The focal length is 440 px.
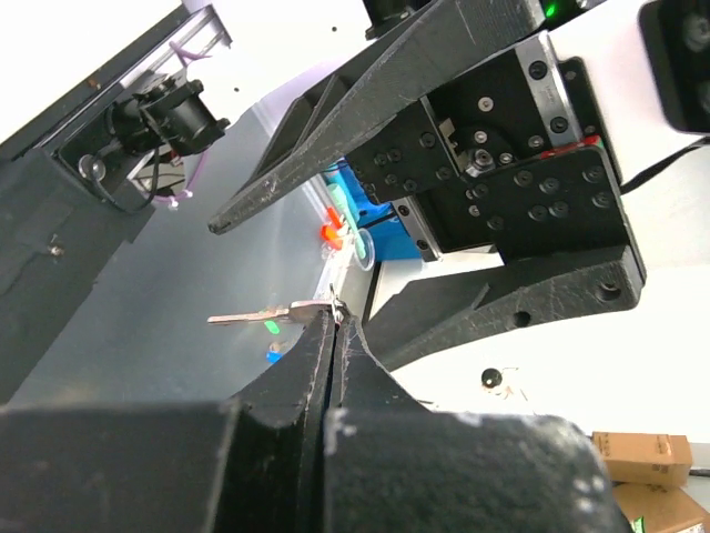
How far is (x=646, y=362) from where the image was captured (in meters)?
1.96

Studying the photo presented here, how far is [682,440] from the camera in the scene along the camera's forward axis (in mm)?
1693

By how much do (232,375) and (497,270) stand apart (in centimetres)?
56.6

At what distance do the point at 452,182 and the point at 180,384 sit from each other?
51.3 centimetres

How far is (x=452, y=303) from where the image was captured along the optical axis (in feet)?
0.58

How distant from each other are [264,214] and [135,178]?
26.3 centimetres

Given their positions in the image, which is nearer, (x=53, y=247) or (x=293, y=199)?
(x=53, y=247)

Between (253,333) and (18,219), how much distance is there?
0.37 m

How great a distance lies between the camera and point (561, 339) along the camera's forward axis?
2.22 metres

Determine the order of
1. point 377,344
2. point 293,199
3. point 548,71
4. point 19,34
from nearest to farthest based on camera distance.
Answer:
point 548,71 < point 377,344 < point 19,34 < point 293,199

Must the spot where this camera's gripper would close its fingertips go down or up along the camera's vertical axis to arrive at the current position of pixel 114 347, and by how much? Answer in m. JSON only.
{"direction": "down", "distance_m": 0.070}

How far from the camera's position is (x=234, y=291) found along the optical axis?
692 mm

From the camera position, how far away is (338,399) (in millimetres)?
78

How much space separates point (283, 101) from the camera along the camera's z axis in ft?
2.64

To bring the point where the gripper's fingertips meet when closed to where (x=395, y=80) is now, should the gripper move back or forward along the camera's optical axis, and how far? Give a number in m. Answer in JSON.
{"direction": "back", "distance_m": 0.018}

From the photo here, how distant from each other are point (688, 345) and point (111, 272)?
2.30m

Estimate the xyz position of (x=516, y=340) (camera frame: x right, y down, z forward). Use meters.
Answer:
(0.876, 0.368, 2.327)

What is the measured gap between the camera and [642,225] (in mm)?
2679

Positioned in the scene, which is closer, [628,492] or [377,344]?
[377,344]

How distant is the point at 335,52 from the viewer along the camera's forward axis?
45.6 cm

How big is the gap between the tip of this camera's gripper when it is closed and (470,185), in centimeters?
7.9

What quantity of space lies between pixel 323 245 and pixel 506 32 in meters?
0.85

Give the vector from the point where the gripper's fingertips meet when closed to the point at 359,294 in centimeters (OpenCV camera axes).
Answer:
(5.3, 13.7, 274.1)

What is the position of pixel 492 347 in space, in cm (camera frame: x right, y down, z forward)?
(75.7, 41.0, 236.7)

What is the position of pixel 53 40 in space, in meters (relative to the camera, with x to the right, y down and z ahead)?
(-0.331, -0.255, 0.477)

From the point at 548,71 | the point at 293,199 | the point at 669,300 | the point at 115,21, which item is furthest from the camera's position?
the point at 669,300

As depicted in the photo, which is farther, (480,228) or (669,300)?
(669,300)
